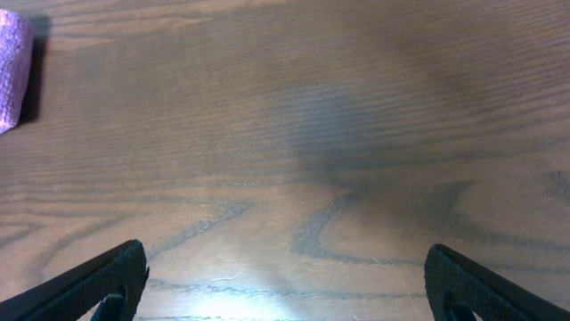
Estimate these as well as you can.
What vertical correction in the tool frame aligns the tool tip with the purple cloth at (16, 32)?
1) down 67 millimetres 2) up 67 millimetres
2
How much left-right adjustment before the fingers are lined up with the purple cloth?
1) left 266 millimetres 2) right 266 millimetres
1
